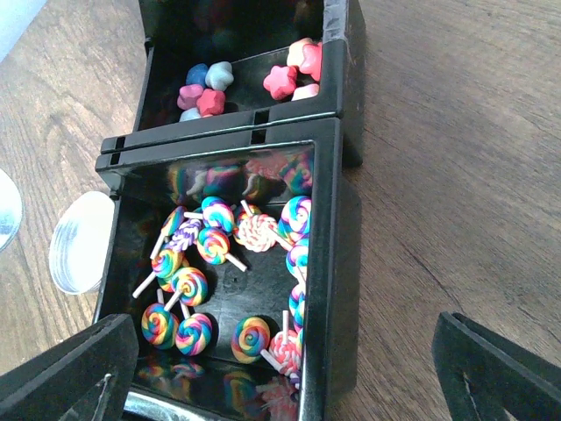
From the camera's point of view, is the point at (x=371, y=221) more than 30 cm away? nope
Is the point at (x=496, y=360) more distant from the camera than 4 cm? yep
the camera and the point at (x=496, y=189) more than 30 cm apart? nope
